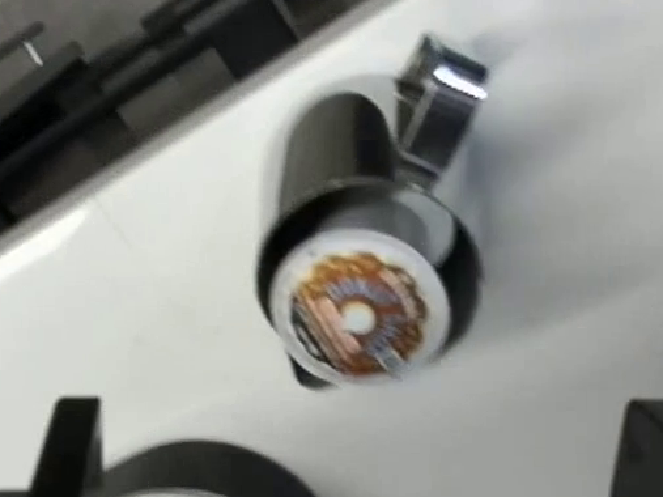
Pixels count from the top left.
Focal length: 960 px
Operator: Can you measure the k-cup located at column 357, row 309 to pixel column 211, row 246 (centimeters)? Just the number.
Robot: 13.6
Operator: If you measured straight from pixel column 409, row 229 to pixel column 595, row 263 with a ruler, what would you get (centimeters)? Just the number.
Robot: 14.1
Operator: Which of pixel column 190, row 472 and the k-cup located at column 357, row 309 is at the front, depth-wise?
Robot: k-cup located at column 357, row 309
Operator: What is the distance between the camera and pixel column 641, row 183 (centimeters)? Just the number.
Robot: 36.5
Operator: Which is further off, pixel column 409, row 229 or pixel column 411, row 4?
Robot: pixel column 411, row 4
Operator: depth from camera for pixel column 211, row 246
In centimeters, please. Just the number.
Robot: 38.4
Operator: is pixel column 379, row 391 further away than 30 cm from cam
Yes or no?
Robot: yes
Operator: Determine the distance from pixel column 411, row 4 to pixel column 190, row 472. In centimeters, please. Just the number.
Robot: 20.5
